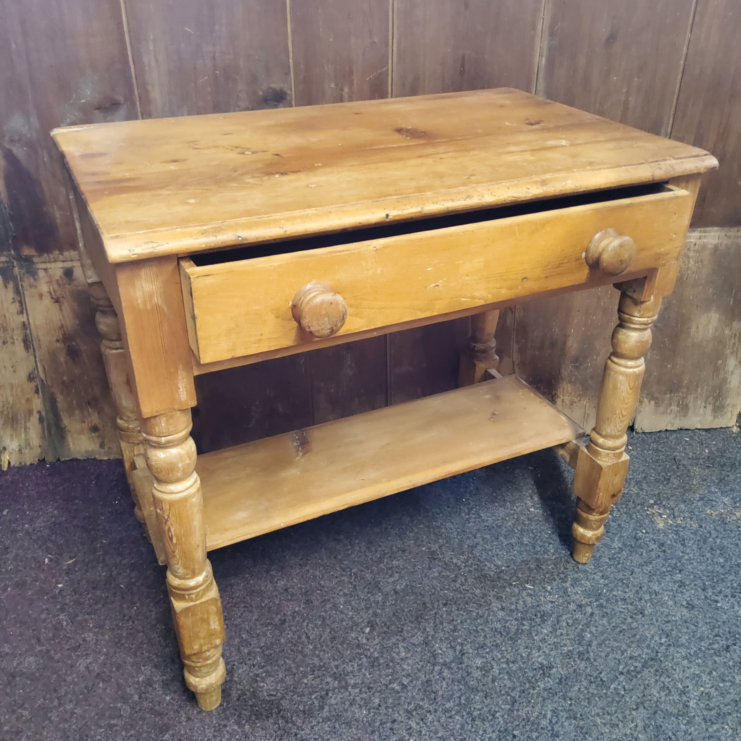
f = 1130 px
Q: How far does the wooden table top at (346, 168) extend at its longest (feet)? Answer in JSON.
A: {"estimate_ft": 2.6}
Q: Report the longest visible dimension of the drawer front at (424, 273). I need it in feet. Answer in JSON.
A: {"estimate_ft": 2.0}
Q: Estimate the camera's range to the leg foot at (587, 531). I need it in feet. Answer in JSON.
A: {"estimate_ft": 5.8}
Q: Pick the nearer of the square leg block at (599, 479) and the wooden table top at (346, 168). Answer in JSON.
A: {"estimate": "wooden table top"}
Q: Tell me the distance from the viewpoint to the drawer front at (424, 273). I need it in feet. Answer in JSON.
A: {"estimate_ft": 4.4}
